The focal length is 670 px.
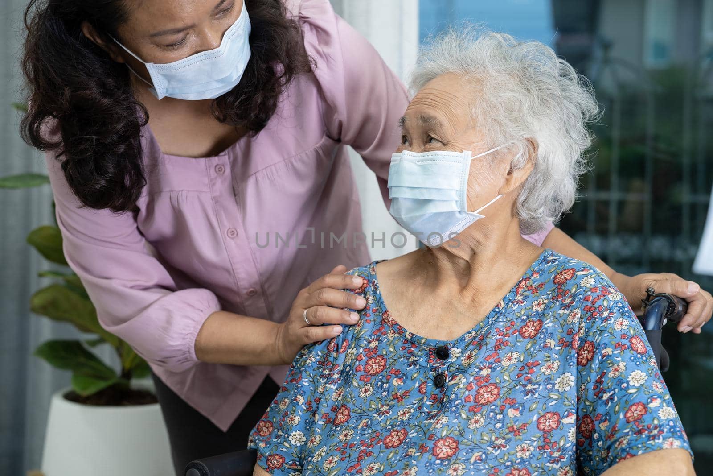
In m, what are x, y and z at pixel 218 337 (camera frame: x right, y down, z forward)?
(-0.32, 0.23, 1.56)

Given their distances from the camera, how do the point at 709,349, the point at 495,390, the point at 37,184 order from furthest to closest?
the point at 709,349, the point at 37,184, the point at 495,390

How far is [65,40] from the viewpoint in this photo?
138cm

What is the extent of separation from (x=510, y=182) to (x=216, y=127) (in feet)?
2.39

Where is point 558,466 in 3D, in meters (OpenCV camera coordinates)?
(0.37, 0.42, 1.21)

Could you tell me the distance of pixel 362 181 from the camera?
101 inches

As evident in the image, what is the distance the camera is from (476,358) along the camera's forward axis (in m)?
1.32

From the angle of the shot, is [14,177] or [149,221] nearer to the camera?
[149,221]

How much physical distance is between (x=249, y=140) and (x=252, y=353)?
511 mm

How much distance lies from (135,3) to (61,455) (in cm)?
180

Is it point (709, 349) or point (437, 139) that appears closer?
point (437, 139)

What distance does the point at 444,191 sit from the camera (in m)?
1.35

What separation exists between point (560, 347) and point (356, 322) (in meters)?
0.44

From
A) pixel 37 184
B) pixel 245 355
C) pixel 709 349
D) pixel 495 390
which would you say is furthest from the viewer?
pixel 709 349

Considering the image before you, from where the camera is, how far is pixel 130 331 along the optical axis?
1.59m

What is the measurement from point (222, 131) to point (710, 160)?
2106mm

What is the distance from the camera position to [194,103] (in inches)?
63.6

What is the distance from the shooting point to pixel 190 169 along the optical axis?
62.2 inches

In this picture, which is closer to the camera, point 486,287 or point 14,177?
point 486,287

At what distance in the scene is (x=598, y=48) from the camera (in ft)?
9.09

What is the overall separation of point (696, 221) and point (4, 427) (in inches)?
126

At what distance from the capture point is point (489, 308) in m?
1.39

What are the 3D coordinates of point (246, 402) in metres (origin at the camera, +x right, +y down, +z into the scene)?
(-0.29, 0.44, 1.76)
